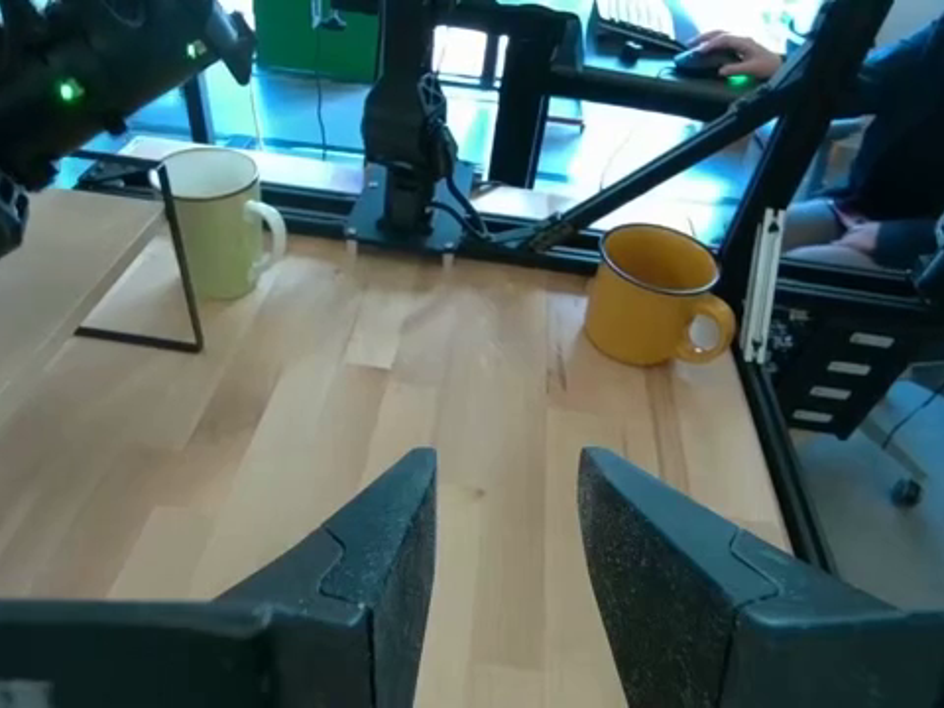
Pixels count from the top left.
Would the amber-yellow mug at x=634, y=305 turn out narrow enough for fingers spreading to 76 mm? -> No
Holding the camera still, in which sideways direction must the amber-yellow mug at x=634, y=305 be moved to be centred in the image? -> Left
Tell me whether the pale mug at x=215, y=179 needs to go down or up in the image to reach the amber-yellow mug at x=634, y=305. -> Down
